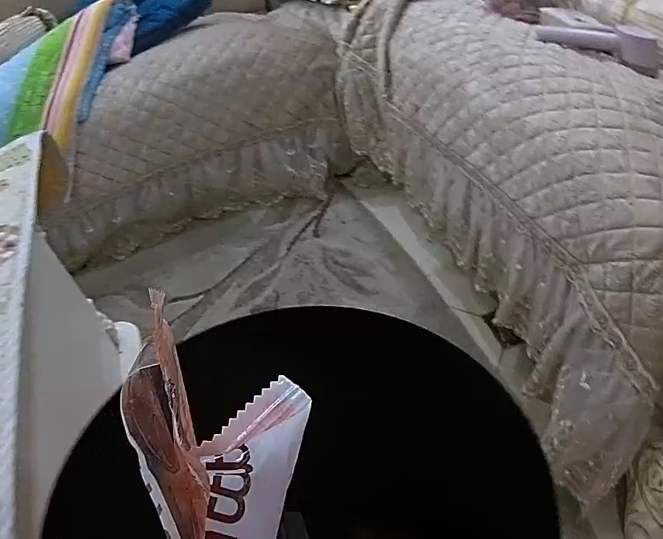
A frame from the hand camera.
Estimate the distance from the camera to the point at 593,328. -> 47.2 cm
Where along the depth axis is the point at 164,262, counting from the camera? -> 102.1 cm
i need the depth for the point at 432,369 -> 19.5 cm
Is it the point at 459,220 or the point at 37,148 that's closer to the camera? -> the point at 37,148
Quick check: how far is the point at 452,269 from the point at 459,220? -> 14.9 cm
